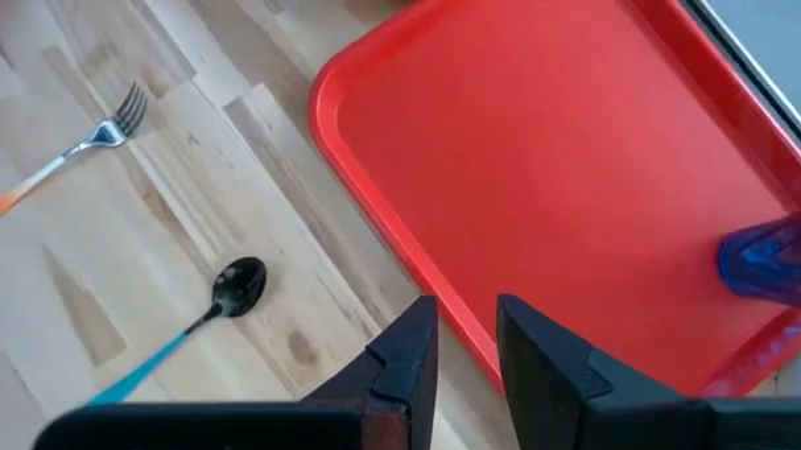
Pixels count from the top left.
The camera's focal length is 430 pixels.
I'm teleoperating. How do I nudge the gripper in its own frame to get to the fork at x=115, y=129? 29.6 centimeters left, 1.3 centimeters up, 29.8 centimeters forward
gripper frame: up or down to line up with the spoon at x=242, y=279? Down
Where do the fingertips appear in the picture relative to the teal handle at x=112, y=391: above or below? Above
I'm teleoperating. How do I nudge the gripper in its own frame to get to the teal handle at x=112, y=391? 28.0 centimeters left, 19.2 centimeters down, 19.5 centimeters forward
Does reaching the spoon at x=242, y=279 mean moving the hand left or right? Left
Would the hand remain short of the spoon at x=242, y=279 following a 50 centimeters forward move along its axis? No
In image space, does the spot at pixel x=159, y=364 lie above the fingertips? No
